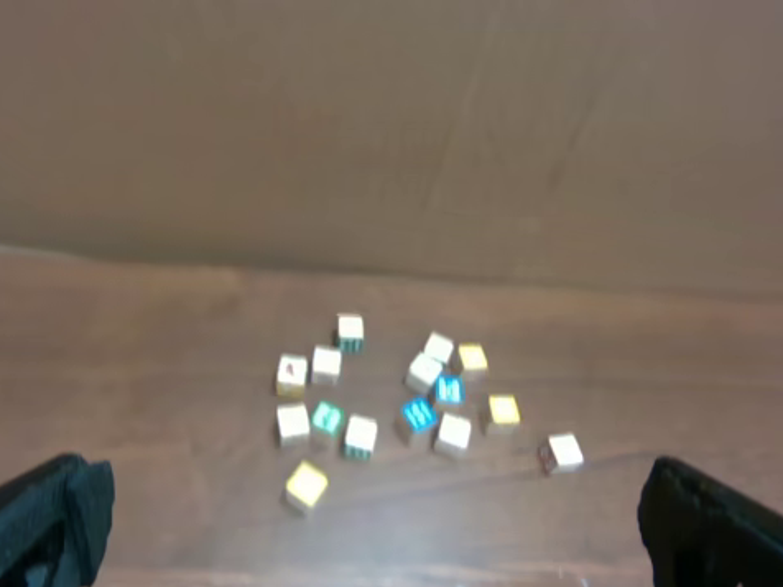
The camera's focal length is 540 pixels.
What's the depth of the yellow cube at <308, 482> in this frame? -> The depth is 51.8 cm.
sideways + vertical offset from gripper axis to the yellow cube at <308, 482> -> It's 4.6 cm left and 31.8 cm down.
